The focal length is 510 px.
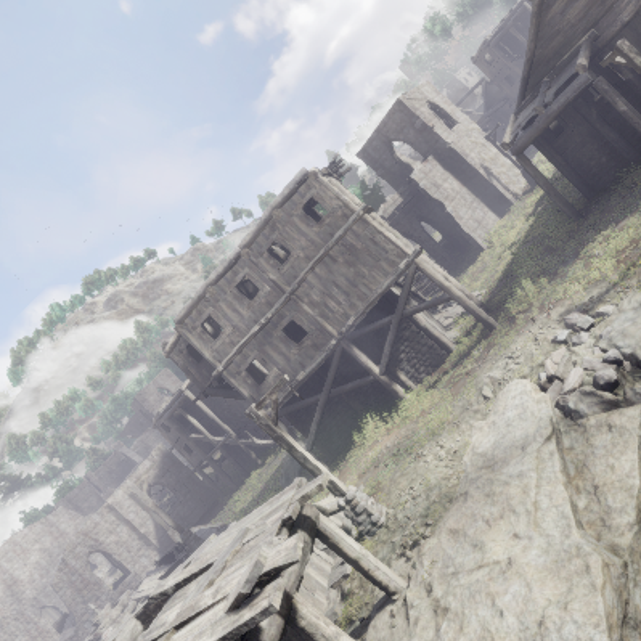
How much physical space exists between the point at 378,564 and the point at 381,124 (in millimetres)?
32519

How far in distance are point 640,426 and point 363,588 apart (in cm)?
732

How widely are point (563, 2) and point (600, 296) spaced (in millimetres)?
11924

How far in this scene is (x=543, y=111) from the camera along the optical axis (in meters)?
18.9

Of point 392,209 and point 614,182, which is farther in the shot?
point 392,209

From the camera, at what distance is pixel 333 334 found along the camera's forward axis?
21975 mm

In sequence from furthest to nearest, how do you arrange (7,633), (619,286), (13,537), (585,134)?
(13,537)
(7,633)
(585,134)
(619,286)

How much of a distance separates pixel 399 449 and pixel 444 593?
851 centimetres

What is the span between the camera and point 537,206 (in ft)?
101

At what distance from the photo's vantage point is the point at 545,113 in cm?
1892

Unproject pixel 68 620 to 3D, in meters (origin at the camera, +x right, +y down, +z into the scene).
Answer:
(-21.19, 25.21, 49.80)

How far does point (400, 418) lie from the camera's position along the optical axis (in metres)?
21.0

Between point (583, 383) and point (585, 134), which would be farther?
point (585, 134)

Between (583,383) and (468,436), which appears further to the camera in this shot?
(468,436)

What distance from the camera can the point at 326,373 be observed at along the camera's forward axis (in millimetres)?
24615

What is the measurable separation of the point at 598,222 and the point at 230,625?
1846cm

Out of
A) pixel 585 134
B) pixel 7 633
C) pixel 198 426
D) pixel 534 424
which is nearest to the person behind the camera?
pixel 534 424

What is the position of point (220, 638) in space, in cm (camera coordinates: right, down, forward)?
(-124, 406, 739)

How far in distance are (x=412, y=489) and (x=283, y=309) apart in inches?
397

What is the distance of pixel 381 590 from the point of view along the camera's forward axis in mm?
11233

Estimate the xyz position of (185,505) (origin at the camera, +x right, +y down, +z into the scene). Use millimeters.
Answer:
(-12353, 16953, 52317)

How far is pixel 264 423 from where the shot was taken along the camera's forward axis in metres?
14.8

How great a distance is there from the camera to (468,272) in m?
32.8
